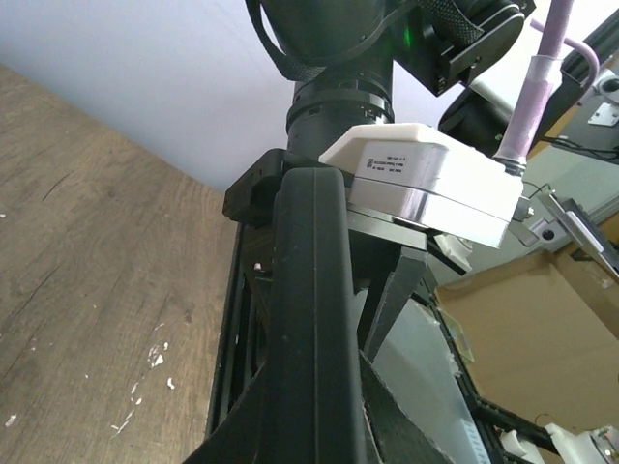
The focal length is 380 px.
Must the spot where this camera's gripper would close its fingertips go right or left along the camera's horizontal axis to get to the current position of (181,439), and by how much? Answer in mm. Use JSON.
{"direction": "left", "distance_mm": 125}

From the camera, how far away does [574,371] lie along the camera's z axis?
2.720 metres

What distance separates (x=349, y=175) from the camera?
15.4 centimetres

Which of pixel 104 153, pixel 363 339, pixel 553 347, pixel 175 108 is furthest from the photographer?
pixel 553 347

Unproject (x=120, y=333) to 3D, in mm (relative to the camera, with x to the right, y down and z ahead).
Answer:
(-199, 101, 387)

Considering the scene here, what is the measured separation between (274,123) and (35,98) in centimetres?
37.2

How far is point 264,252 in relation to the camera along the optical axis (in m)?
0.185

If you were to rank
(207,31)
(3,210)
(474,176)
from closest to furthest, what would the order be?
(474,176) < (3,210) < (207,31)

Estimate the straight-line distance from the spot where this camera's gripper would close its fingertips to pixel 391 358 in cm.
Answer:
64.9

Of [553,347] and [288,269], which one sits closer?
[288,269]

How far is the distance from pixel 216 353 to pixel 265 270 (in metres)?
0.304

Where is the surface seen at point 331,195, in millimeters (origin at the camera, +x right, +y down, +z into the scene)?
(4, -9, 83)

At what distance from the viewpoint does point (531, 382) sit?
2.841 metres

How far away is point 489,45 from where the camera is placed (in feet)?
0.663

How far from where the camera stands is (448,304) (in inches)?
147.16

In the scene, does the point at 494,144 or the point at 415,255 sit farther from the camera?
the point at 494,144

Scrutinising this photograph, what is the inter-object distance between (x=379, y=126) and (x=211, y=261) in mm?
471

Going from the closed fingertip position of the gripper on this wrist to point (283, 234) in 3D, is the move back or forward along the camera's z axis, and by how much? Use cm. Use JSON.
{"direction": "back", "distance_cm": 1.9}

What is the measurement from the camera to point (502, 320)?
3.280 m

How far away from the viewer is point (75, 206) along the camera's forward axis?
0.466m

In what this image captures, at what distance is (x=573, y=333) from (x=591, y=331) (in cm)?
12.1

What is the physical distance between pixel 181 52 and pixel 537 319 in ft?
11.106

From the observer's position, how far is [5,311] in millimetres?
331

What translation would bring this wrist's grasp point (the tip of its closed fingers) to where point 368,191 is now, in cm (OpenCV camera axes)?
(1.8, -5.0, 3.5)

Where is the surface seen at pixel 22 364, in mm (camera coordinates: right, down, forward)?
(-242, 108, 312)

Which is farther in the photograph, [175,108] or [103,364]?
[175,108]

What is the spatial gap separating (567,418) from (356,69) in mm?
3228
